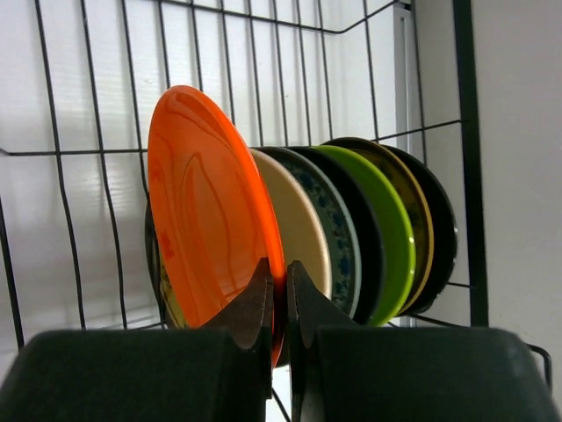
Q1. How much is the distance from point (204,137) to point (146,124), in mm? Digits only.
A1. 129

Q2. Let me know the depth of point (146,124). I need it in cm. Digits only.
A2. 27

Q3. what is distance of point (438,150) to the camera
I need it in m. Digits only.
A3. 0.47

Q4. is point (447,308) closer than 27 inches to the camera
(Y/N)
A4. Y.

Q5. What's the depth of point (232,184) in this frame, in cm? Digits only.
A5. 16

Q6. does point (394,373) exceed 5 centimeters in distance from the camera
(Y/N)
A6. N.

